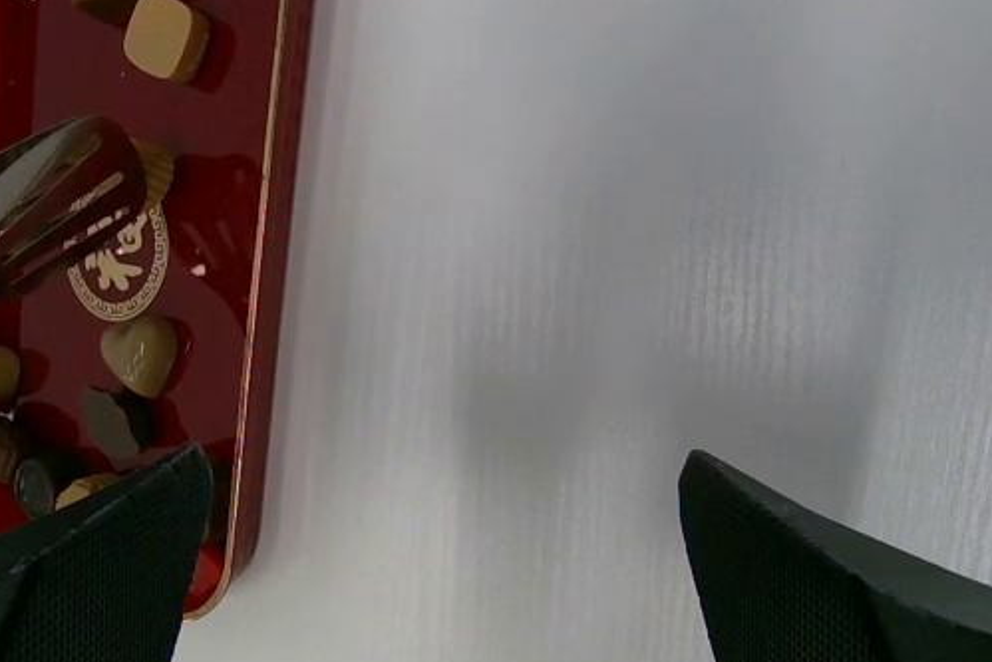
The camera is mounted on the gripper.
Prompt: To protect a centred gripper from the cream heart, on which side should a bumper pad go, left or right?
Response: Left.

Prompt: Could the gripper sweep through the whole right half of the photo and hit the cream heart?
Response: No.

Prompt: Suppose a fan blew on the red tray at (26, 64) from the side that faces away from the centre of the picture. Which way would it get pushed, left or right?
Response: Right.

